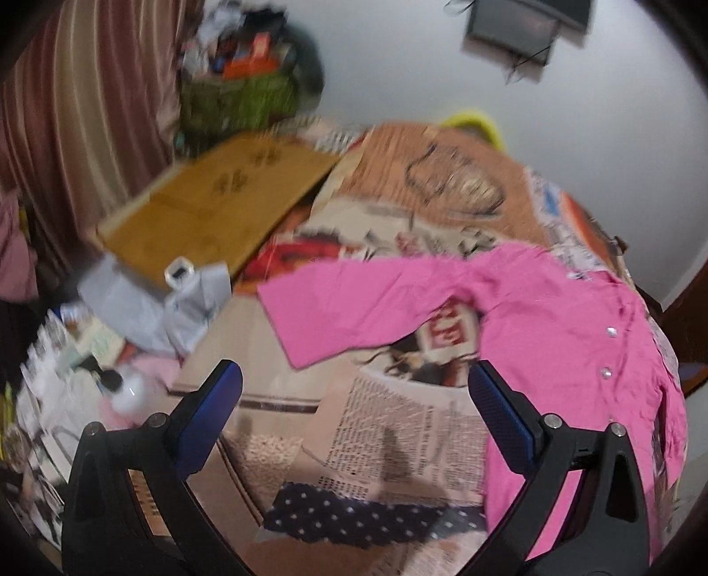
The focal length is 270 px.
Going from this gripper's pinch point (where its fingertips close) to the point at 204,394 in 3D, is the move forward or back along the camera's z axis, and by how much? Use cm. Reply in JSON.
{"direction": "back", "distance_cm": 5.0}

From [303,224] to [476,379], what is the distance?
0.329 m

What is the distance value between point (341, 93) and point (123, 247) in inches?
53.95

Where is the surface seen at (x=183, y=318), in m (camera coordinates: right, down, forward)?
(-0.218, 0.041, 0.295)

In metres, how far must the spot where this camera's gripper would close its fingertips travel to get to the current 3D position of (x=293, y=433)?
0.101

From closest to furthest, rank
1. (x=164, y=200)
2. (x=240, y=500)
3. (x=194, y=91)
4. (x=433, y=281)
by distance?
(x=240, y=500) < (x=433, y=281) < (x=164, y=200) < (x=194, y=91)

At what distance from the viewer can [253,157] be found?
58.4 cm

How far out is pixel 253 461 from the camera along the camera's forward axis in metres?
0.157

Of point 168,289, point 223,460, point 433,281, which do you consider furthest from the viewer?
point 168,289

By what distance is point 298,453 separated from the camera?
0.549ft

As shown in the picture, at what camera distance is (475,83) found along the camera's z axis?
96.8 centimetres

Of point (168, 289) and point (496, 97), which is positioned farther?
point (496, 97)

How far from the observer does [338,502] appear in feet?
0.450

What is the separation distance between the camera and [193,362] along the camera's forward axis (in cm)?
20.3

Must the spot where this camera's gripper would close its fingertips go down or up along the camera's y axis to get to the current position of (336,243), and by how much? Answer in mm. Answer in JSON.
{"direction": "up", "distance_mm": 92}

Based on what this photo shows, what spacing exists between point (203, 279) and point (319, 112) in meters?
1.446

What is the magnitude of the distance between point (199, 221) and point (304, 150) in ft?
1.131

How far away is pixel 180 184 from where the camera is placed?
0.487 meters

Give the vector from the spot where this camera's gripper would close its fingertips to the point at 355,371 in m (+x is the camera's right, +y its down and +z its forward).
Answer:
(0.001, 0.037, 0.093)

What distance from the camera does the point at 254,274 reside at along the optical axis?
0.266 m

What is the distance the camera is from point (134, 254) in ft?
1.171

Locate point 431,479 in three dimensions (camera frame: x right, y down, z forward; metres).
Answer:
(0.053, 0.135, 0.150)

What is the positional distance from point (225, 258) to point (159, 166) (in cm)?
118.9

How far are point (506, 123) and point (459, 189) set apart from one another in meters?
0.984

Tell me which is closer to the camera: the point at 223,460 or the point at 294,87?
the point at 223,460

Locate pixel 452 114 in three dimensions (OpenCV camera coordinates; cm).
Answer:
(49.9, -87.9, 113.8)

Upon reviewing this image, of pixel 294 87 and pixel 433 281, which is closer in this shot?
pixel 433 281
